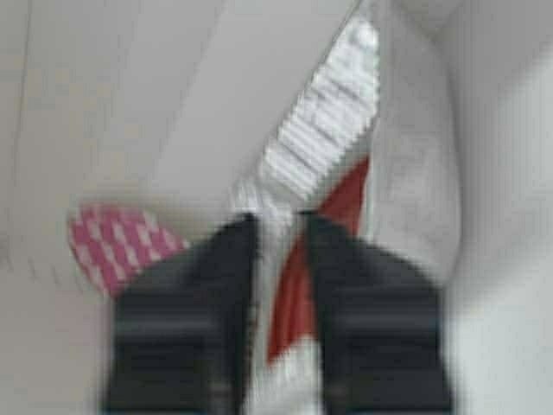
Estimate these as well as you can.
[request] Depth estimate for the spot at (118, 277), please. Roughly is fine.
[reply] It's about 73cm away.
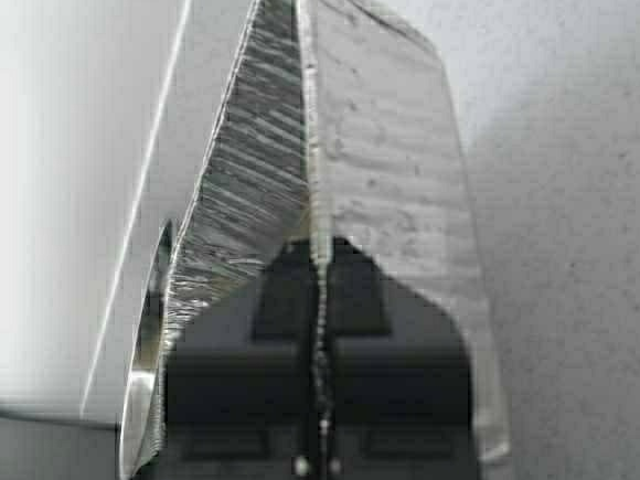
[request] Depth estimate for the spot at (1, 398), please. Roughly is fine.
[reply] It's about 147cm away.
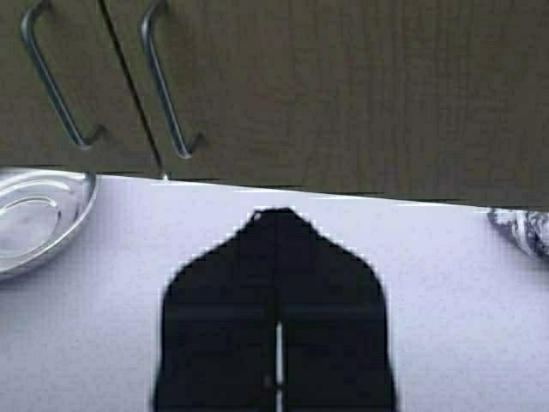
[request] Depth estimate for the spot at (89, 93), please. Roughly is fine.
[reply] It's about 35cm away.
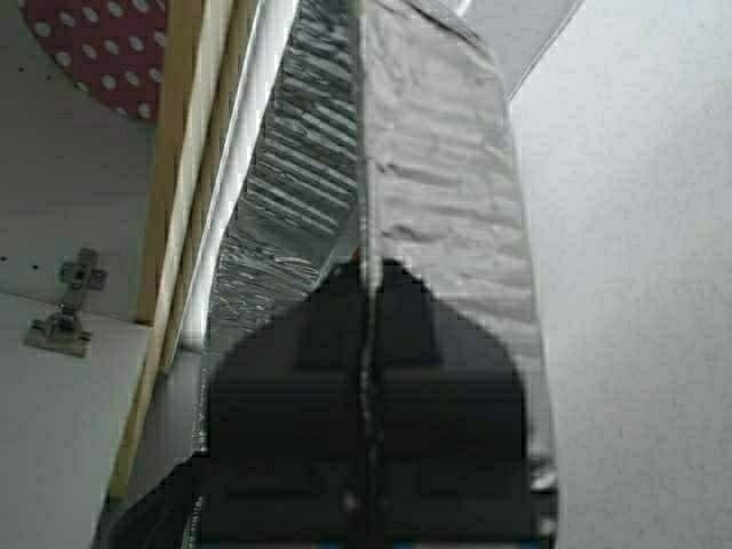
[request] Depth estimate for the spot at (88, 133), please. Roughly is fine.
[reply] It's about 86cm away.
